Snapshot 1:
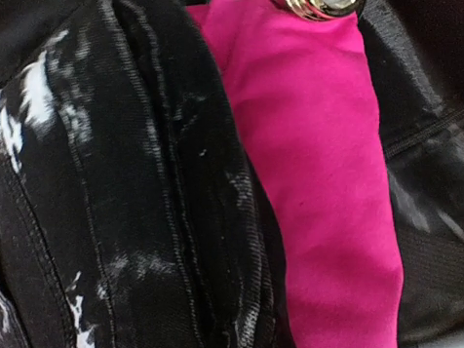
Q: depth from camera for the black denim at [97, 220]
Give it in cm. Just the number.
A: 11.7
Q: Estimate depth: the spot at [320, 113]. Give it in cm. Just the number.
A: 11.3
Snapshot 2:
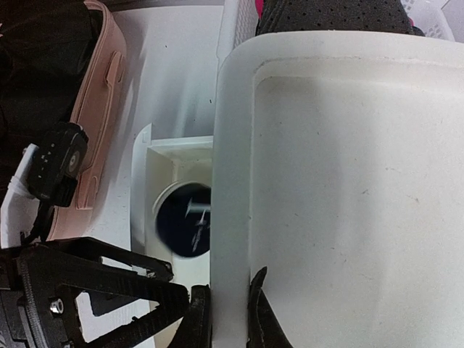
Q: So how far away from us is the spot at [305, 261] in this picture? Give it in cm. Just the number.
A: 10.9
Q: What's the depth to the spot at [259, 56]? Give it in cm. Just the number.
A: 9.6
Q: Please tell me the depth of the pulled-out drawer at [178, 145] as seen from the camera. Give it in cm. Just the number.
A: 20.1
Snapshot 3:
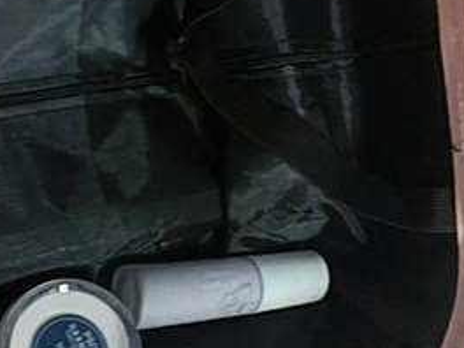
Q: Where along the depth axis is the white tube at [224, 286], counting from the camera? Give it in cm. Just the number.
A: 29.4
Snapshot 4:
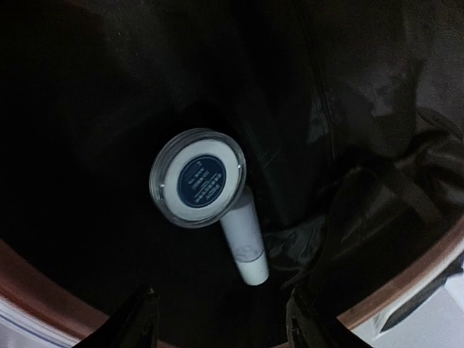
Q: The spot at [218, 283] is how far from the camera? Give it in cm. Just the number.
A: 21.1
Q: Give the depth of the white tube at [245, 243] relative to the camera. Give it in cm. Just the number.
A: 20.3
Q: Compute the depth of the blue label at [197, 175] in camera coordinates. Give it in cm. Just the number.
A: 14.6
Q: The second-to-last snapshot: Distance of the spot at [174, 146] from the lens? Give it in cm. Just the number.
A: 28.5
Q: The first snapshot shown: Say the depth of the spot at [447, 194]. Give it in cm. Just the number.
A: 11.9
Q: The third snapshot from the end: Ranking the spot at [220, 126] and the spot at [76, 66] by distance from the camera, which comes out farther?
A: spot at [76, 66]
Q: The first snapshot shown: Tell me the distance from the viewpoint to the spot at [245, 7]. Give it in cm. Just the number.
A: 13.0
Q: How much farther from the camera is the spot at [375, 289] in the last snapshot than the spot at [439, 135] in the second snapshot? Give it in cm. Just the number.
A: 10.0
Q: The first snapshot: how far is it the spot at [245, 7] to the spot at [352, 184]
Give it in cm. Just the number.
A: 8.6
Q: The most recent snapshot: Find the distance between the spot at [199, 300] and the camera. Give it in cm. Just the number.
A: 18.5
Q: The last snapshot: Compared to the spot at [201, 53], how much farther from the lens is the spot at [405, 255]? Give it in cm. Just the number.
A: 8.2
